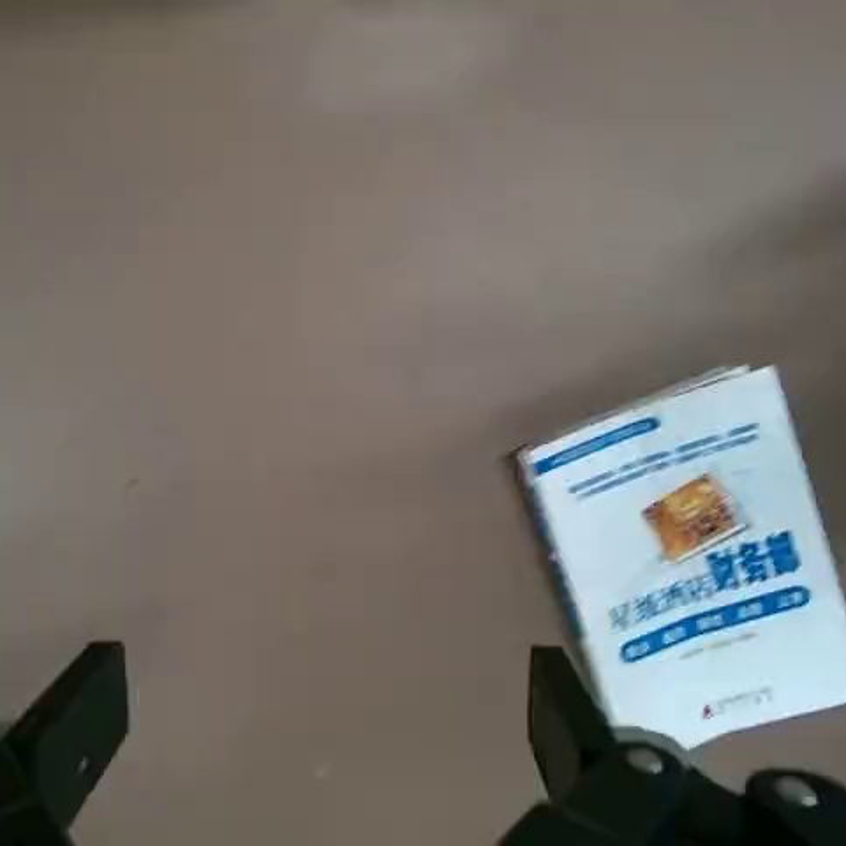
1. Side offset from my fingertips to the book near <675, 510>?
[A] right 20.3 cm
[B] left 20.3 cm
A
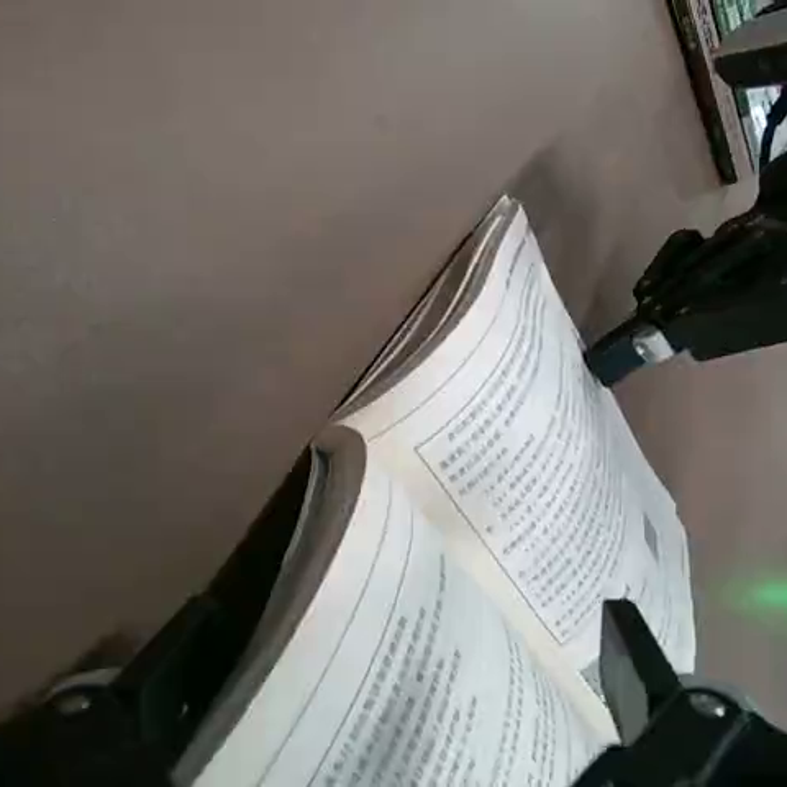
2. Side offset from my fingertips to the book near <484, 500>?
right 1.9 cm
